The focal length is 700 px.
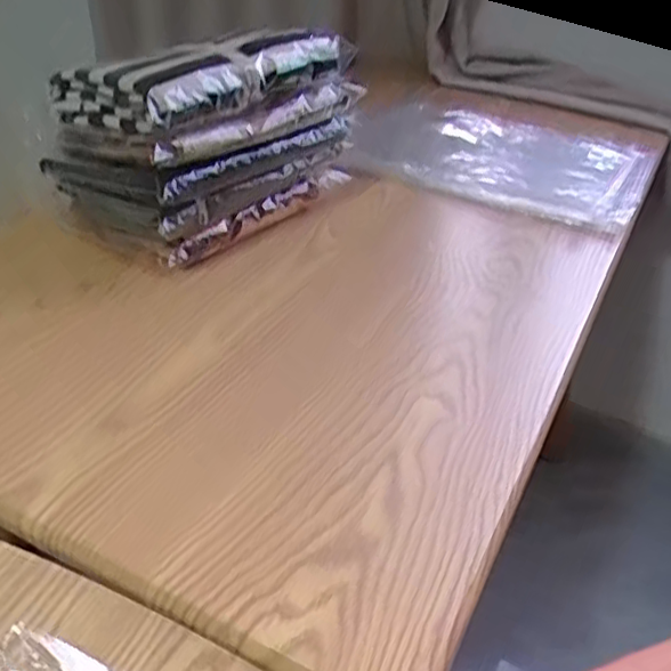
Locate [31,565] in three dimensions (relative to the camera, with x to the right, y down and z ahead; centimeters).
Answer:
(-18.2, 13.8, 42.3)

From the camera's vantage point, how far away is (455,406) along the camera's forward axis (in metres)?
0.542

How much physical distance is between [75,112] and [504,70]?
93.3cm

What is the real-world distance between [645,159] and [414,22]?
0.509 meters

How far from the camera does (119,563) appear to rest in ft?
1.363

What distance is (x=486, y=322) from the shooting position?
656mm

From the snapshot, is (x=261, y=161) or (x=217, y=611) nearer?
(x=217, y=611)

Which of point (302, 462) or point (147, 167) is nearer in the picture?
point (302, 462)

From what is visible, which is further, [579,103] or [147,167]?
[579,103]

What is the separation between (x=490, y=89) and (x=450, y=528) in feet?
3.884

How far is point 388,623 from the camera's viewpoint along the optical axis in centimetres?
39.1

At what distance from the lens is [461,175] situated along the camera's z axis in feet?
3.097

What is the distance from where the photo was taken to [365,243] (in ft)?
2.506

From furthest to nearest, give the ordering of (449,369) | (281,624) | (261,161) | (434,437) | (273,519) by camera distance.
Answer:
1. (261,161)
2. (449,369)
3. (434,437)
4. (273,519)
5. (281,624)

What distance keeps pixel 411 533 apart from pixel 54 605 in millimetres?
212

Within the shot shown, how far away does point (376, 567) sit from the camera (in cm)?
42.0

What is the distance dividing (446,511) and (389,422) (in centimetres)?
8.2

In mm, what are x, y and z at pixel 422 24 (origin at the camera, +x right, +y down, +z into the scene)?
(158, -563, 1276)

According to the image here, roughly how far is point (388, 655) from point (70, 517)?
210 mm

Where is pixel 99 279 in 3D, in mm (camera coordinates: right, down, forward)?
(-237, -57, 709)

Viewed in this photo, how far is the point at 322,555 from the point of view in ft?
1.383

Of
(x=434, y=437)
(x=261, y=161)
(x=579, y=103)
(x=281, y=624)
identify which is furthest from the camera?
(x=579, y=103)

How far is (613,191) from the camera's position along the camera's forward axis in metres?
0.937
